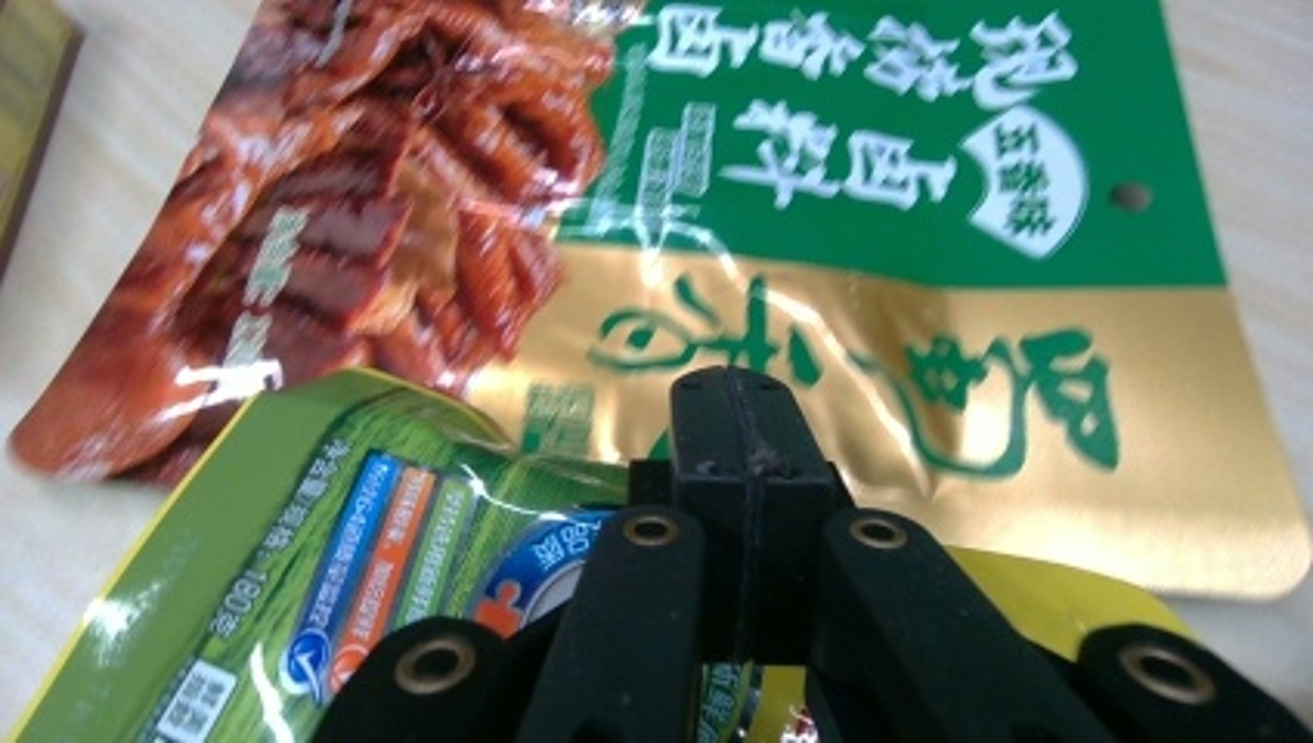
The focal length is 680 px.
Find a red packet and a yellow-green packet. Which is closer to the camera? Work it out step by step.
Red packet: pixel (354, 218), depth ~ 14.5 cm
Yellow-green packet: pixel (308, 571), depth ~ 9.8 cm
Depths: 9.8 < 14.5
Closer to the camera: yellow-green packet
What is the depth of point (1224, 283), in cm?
13.2
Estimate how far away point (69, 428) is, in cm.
12.8
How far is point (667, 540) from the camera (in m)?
0.067
